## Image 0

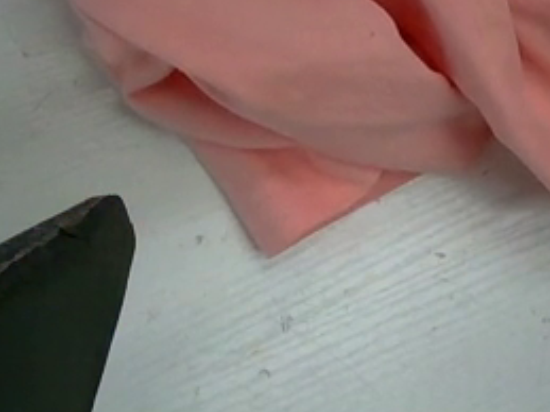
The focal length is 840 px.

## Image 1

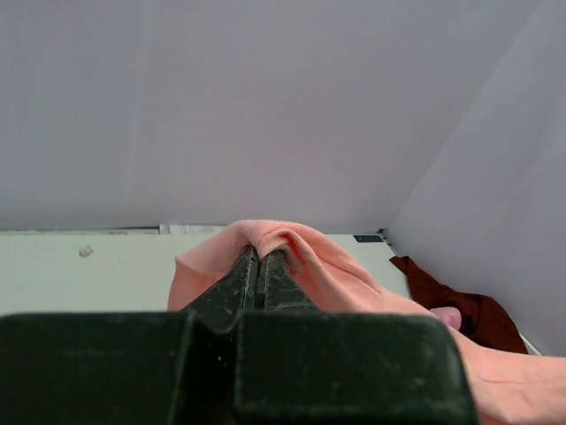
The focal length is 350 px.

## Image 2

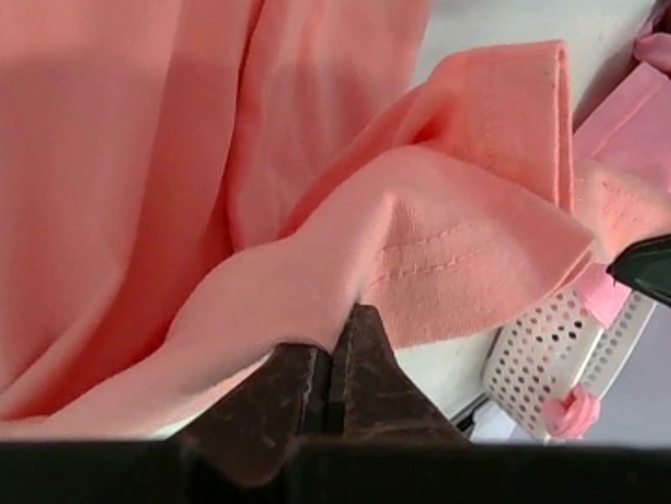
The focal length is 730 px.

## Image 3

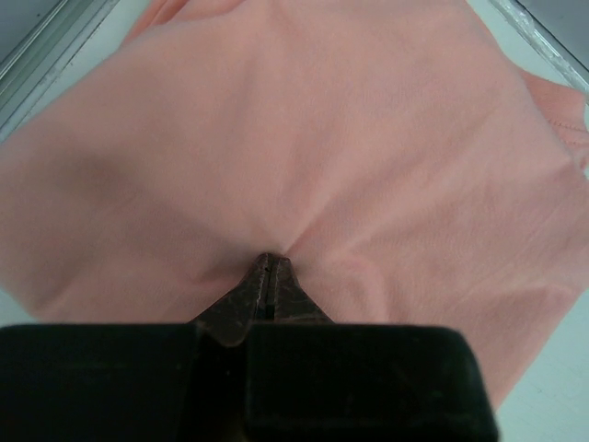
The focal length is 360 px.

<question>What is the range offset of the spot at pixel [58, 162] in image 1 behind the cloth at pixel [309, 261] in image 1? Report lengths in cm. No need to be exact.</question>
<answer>49</answer>
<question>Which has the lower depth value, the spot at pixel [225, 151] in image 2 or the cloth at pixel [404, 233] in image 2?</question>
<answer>cloth at pixel [404, 233] in image 2</answer>
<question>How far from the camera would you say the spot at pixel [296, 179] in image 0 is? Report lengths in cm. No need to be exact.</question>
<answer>29</answer>
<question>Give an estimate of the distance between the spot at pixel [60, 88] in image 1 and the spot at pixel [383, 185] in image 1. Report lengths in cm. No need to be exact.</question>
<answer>82</answer>
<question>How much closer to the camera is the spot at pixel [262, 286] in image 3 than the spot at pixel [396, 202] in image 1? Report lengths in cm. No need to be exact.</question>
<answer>99</answer>
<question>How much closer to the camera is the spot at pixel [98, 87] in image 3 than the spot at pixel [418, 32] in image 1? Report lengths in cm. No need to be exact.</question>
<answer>60</answer>
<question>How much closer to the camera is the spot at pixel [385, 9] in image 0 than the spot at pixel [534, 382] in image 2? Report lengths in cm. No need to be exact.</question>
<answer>37</answer>
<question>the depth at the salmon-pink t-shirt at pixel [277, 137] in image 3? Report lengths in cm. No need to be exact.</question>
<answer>15</answer>
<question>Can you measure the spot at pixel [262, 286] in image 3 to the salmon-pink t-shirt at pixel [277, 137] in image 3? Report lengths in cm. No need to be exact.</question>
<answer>7</answer>
